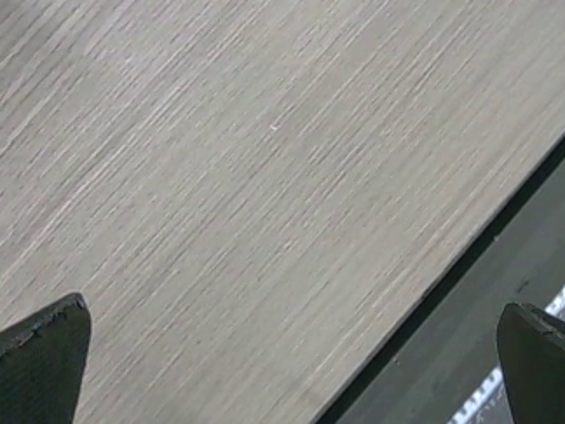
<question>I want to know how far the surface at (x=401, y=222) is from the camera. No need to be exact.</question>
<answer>Depth: 41 centimeters.</answer>
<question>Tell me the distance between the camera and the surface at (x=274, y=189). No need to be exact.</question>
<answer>35 centimeters.</answer>
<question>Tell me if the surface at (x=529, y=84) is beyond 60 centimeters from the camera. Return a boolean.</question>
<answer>False</answer>
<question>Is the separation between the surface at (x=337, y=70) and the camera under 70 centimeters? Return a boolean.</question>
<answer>True</answer>
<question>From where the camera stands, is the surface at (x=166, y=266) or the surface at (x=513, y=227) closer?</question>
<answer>It's the surface at (x=166, y=266).</answer>
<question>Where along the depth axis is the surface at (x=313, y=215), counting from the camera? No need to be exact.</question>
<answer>37 centimeters or so.</answer>
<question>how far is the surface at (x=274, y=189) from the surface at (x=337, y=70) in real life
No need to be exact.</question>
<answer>Straight line: 7 centimeters.</answer>
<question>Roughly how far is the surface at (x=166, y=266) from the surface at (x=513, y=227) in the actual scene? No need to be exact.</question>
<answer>Straight line: 25 centimeters.</answer>
